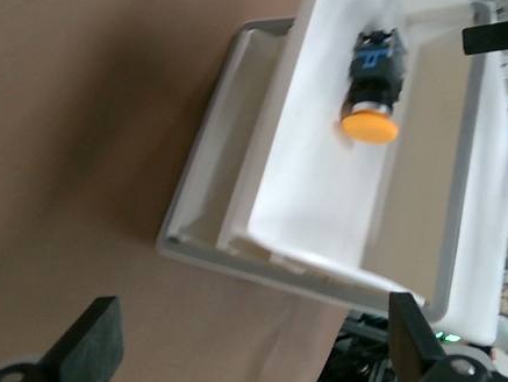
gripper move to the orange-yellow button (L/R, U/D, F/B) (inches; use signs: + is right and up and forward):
(3, 2, 7)
